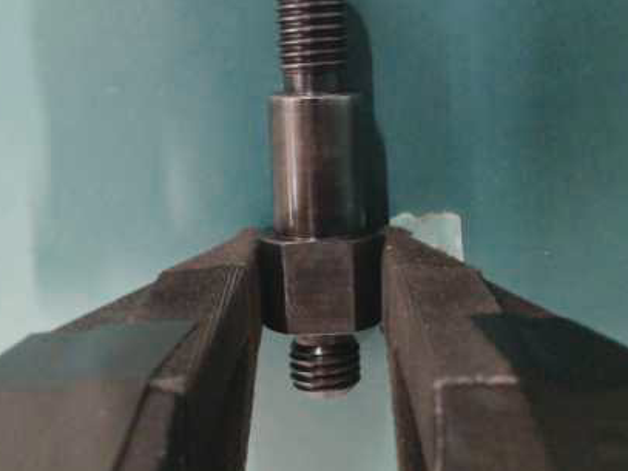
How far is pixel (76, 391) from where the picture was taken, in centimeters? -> Around 8.0 cm.
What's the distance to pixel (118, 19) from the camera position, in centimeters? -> 15.8 cm from the camera.
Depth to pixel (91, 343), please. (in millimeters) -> 94 mm or so.
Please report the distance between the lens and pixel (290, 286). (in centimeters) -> The depth is 16.1 cm.
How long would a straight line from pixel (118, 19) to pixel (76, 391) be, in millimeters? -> Straight line: 91 mm.
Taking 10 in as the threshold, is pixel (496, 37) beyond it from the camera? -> no
